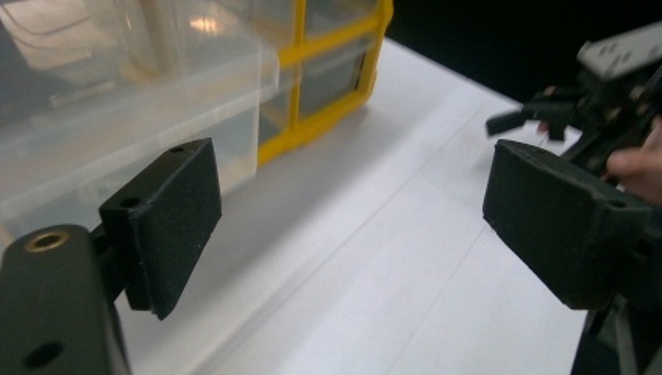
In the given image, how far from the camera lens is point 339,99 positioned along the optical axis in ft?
1.375

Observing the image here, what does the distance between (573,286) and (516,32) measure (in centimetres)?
100.9

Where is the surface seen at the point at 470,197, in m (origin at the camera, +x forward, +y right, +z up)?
(0.376, 0.155, -0.011)

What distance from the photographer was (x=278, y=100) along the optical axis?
334 mm

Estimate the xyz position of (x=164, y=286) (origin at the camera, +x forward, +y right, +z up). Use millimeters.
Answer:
(76, -37, -22)

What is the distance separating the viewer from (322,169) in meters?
0.372

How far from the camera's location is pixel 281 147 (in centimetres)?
36.0

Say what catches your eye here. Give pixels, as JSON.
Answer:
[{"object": "pulled-out clear drawer", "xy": [133, 102]}]

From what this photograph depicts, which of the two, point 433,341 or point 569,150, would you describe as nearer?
point 433,341

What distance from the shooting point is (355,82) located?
1.406 ft

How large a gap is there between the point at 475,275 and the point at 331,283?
0.442 ft

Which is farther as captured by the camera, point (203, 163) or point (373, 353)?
point (373, 353)

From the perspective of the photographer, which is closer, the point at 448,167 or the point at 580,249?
the point at 580,249

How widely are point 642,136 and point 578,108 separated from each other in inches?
2.35

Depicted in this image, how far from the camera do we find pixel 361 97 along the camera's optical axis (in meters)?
0.432

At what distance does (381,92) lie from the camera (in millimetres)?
490

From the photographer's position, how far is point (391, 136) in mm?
426

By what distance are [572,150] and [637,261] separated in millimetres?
310
